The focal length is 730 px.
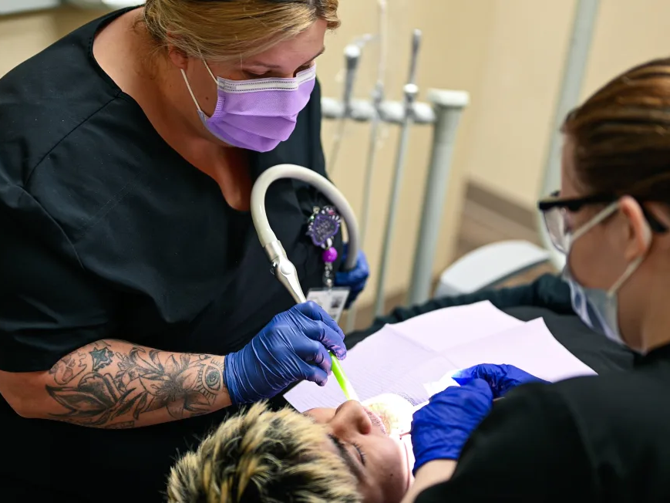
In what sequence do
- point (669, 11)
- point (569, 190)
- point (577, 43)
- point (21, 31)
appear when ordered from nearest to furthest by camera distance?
point (569, 190) < point (21, 31) < point (577, 43) < point (669, 11)

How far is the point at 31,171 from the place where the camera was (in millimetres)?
1106

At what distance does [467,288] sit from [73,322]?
1096 mm

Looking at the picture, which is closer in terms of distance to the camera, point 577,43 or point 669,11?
point 577,43

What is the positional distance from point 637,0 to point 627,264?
2631 mm

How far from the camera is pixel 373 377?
1.50 meters

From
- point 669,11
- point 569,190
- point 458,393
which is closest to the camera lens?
point 569,190

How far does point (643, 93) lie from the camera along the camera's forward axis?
814mm

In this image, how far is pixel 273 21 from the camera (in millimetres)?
1124

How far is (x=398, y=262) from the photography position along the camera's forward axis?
3.15m

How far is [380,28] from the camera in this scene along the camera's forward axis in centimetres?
181

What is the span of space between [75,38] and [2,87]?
0.16 m

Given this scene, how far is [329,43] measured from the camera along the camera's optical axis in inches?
87.7

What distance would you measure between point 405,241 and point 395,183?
3.87 feet

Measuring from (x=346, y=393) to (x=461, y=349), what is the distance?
353mm

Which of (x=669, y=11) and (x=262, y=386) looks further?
(x=669, y=11)

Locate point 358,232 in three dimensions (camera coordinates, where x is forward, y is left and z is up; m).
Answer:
(1.61, -0.05, 0.04)

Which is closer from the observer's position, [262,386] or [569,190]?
[569,190]

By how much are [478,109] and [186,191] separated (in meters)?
2.35

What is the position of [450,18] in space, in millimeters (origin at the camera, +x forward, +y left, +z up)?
(2670, -421, 846)

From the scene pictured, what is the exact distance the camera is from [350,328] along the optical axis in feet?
7.33

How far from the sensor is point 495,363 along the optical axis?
147cm

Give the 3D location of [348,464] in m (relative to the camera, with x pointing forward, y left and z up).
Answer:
(1.12, -0.02, -0.32)
